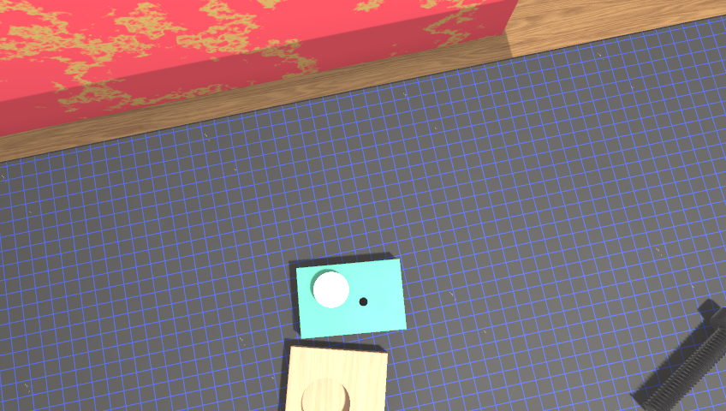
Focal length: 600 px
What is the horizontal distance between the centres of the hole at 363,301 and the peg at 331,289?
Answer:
around 2.5 cm
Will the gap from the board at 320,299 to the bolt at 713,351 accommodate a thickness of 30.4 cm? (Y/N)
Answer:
N
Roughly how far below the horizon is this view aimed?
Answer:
around 80 deg
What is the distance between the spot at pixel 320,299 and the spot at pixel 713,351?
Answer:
around 28.6 cm
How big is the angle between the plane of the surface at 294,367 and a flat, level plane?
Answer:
around 0 deg
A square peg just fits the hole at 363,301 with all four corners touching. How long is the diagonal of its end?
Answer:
around 0.7 cm
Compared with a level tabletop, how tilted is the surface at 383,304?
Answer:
around 0 deg
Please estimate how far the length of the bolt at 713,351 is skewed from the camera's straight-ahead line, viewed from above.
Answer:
around 50 deg
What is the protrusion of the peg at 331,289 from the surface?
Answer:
around 0.8 cm
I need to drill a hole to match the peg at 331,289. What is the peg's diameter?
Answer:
around 2.6 cm
